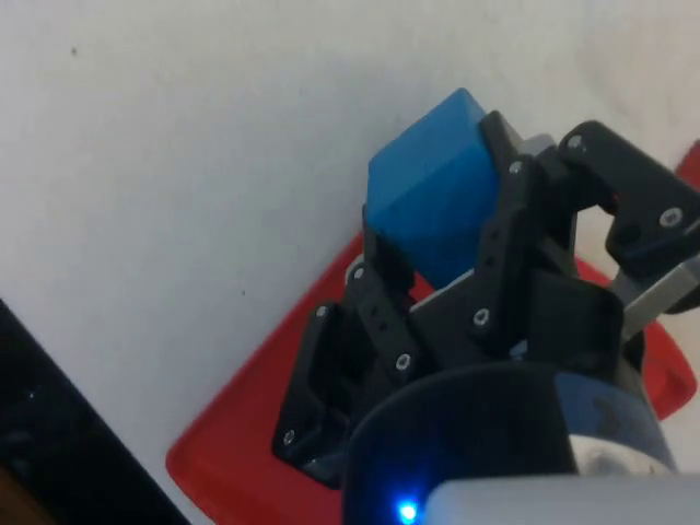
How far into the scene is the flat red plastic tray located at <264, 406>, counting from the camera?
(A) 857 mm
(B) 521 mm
B

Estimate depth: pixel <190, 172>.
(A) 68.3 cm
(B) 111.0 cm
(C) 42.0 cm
C

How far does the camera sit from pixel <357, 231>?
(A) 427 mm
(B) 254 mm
A

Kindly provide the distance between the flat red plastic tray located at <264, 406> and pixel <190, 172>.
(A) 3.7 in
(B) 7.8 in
B

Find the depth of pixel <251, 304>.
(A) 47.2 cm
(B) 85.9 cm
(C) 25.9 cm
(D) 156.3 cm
A

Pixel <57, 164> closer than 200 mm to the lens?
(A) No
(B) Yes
A

